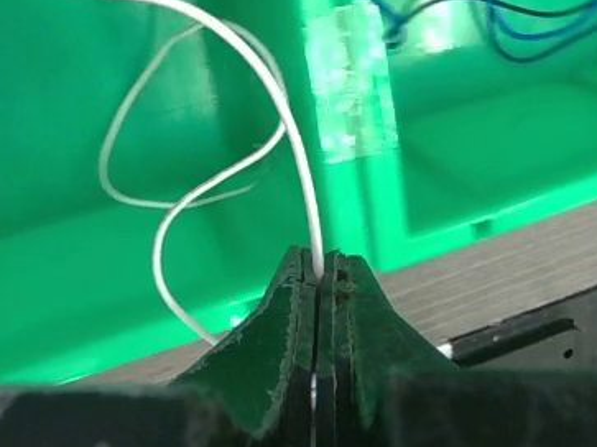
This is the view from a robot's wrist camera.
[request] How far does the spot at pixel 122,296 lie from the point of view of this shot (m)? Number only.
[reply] 0.208
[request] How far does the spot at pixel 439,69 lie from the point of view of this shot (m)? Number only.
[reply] 0.272
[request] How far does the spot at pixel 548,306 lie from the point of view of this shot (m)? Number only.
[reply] 0.354
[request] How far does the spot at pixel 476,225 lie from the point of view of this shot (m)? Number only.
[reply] 0.214
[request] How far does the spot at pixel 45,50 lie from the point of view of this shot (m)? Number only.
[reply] 0.231
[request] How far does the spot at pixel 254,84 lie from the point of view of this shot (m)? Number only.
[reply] 0.246
